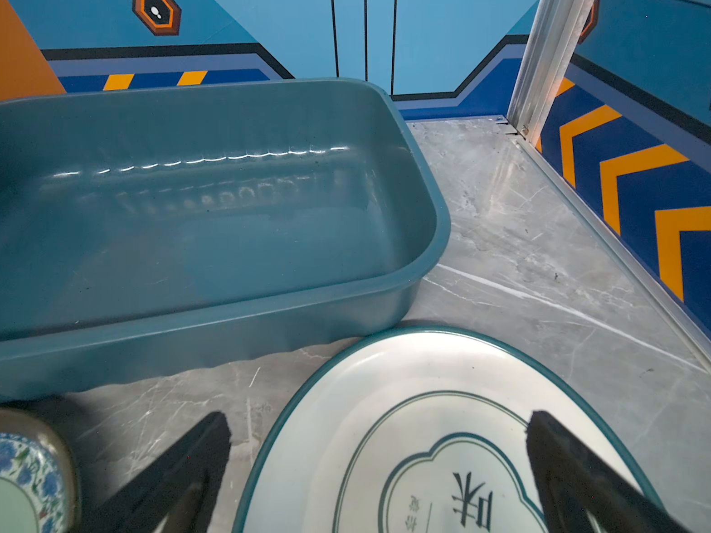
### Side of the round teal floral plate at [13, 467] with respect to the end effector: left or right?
From what I can see, left.

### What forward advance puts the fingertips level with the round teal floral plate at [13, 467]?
0.030m from the fingertips.

